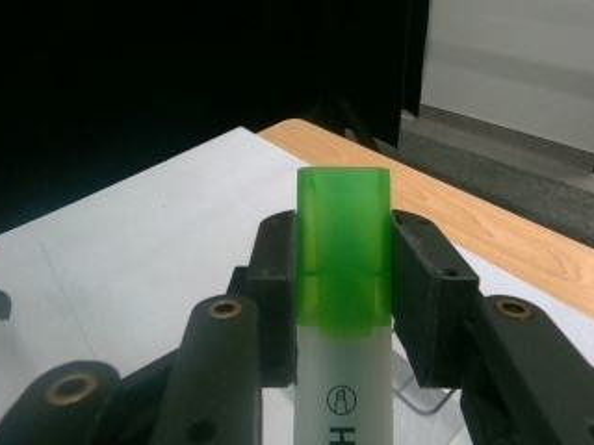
> Please compare the green cap at pixel (x=342, y=241) and the point at (x=244, y=60) and say which is nearer to the camera.
The green cap at pixel (x=342, y=241).
> Which of these is closer to the viewer: the point at (x=439, y=245) or the point at (x=461, y=106)?
The point at (x=439, y=245).
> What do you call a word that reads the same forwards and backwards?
A palindrome
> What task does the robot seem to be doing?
Picking up or moving a marker
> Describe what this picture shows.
Two dark gripper fingers hold an upright object with a green top and a white body above a white surface with a wood-coloured edge.
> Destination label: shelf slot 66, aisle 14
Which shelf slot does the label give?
The label gives shelf slot 66.
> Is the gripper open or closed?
It is closed around an object.
